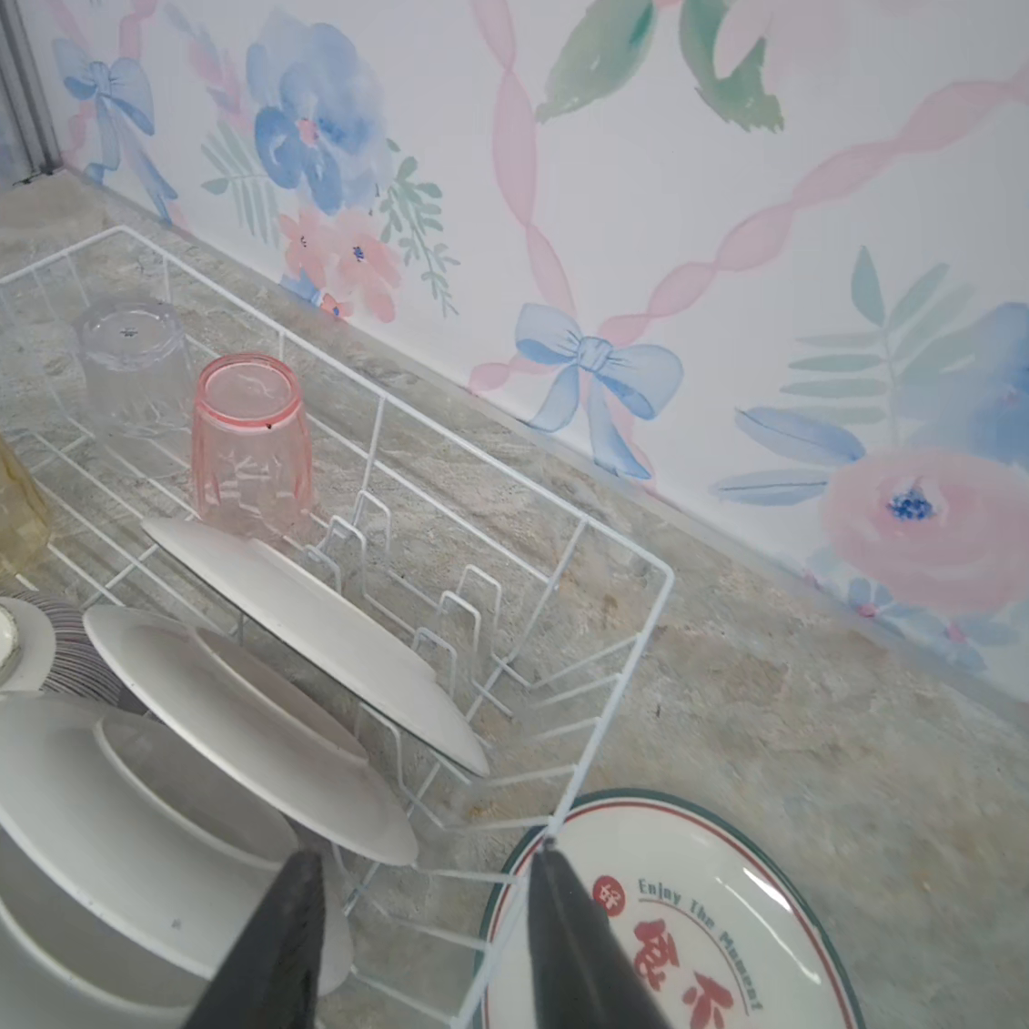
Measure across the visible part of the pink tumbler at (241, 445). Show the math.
Real span ~ 7.0 cm
Edge pixels: (192, 448), (310, 443)
Apparent span = sqrt((310 - 192)**2 + (448 - 443)**2) = 118 px
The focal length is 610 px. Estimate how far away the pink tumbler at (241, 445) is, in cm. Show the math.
Depth = focal length * real span / apparent span = 610 * 7.0 / 118 = 36.2 cm
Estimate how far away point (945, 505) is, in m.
0.429
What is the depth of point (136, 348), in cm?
38.0
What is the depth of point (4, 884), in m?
0.212
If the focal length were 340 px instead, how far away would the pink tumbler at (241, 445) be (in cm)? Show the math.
Depth = focal length * real span / apparent span = 340 * 7.0 / 118 = 20.2 cm
